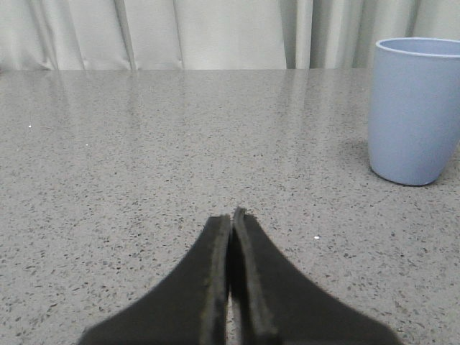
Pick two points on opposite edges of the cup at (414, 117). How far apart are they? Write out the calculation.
Real span ≈ 12.1 cm
Edge pixels: (414, 37), (414, 185)
Span in the image = 185 - 37 = 148 px
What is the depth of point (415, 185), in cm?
28.5
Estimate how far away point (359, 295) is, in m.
0.187
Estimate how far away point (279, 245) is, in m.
0.223
